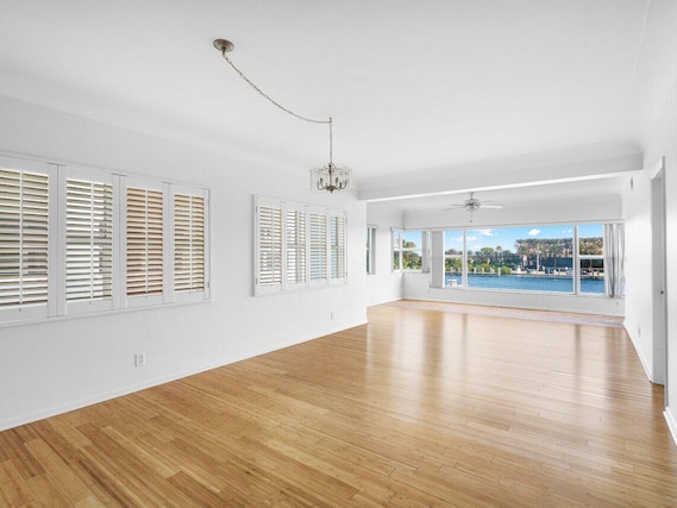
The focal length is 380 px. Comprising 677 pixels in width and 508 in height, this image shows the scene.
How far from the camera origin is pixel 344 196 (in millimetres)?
6543

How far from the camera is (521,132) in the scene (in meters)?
4.14

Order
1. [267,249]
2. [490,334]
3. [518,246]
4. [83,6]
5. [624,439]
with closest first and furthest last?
[83,6], [624,439], [267,249], [490,334], [518,246]

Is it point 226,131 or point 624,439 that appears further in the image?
point 226,131

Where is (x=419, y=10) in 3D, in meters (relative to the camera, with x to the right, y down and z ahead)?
(0.44, -1.33, 2.07)

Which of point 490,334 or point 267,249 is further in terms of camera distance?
point 490,334

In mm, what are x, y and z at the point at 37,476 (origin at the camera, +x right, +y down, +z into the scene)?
(-1822, 1348, 2309)

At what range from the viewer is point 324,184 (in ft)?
11.8

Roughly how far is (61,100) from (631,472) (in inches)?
194

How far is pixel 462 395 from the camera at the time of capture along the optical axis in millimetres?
3555

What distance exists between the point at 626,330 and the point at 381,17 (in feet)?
22.7

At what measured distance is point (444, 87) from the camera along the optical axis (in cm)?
303

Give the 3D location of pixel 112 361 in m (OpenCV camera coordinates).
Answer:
(-2.10, 1.00, 3.54)

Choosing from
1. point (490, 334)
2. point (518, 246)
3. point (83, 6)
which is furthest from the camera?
point (518, 246)

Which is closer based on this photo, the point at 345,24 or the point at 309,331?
the point at 345,24

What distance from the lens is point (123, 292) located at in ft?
11.8

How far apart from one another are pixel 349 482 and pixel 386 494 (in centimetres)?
23

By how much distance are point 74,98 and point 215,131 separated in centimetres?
129

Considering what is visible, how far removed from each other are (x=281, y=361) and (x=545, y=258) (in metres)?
8.23

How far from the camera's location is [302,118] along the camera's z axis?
3.76 metres

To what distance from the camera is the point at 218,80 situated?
2.97 meters

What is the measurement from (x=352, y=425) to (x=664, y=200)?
3.07 meters

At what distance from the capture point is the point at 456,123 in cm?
385
